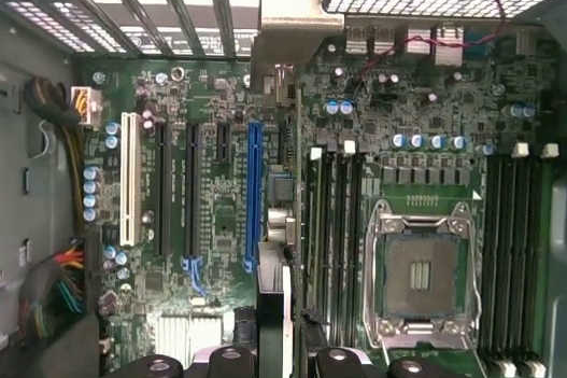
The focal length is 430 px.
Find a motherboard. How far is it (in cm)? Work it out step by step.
Pixel: (395, 173)
Edges: (86, 218), (547, 222)
Size in the image = sqrt((547 - 86)**2 + (222 - 218)**2) = 461 px
Real size ~ 31.4 cm
Distance from the camera = focal length * real size / size in the image = 430 * 31.4 / 461 = 29.3 cm
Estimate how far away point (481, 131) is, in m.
0.288
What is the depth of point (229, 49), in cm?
26.4
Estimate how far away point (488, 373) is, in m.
0.289
